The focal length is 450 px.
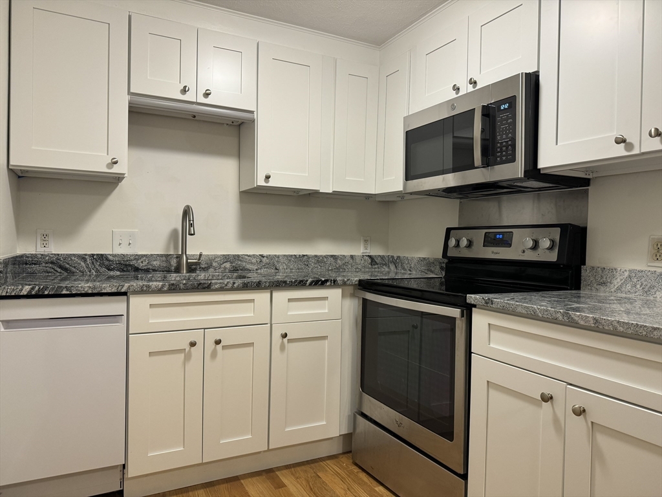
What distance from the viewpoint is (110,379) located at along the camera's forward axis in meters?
1.78

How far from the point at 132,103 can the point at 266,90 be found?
25.6 inches

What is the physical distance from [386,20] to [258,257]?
4.86 ft

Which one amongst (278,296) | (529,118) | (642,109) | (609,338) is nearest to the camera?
(609,338)

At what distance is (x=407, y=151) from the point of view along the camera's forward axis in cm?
235

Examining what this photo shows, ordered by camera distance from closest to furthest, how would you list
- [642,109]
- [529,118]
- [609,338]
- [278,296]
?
1. [609,338]
2. [642,109]
3. [529,118]
4. [278,296]

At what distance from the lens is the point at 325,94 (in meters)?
2.52

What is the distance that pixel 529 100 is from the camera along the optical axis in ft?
5.61

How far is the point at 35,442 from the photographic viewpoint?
1.68 meters

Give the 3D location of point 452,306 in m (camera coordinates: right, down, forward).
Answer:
(0.44, 0.21, 1.65)

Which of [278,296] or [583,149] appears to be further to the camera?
[278,296]

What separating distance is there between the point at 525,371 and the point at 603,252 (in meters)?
0.70

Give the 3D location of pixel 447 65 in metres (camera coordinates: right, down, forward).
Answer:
(0.55, -0.86, 2.14)

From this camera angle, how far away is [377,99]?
268cm

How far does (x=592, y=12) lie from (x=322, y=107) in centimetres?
136

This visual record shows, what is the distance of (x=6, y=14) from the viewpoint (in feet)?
5.96

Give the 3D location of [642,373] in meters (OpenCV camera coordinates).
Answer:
(0.76, 0.30, 1.10)

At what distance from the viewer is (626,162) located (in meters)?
1.54

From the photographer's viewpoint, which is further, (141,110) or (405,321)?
(141,110)

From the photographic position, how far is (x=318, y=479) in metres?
2.09

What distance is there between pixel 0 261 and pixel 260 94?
4.50 feet

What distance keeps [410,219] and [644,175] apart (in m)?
1.37

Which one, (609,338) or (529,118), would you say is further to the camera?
(529,118)
